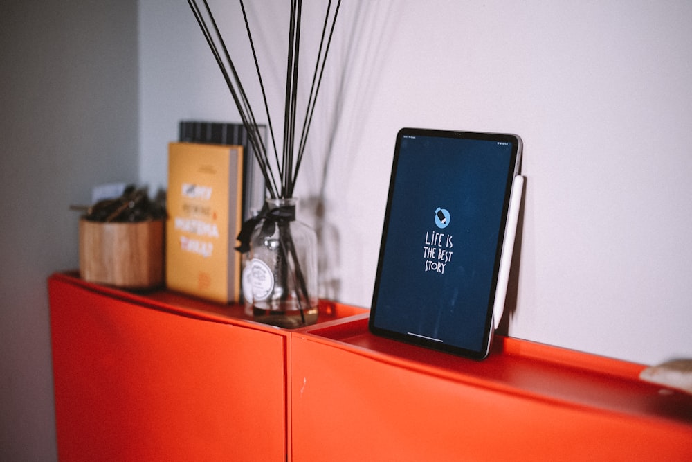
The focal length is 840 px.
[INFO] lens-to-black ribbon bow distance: 101.9 cm
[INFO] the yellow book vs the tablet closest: The tablet
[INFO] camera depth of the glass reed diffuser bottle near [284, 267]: 102.2 cm
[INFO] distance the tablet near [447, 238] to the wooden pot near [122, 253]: 47.4 cm
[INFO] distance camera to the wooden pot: 114.5 cm
